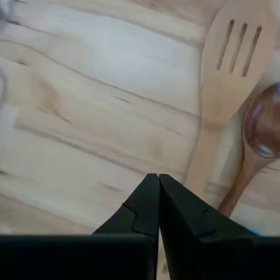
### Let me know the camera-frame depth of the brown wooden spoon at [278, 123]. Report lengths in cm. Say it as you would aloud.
Twenty-two centimetres.

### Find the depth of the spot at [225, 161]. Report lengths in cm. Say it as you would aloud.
Twenty-five centimetres.

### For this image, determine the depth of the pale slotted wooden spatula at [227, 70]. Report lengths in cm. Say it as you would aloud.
Twenty-four centimetres.

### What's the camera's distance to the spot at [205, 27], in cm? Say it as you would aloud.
Twenty-three centimetres.

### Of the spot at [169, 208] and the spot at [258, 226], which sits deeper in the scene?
The spot at [258, 226].

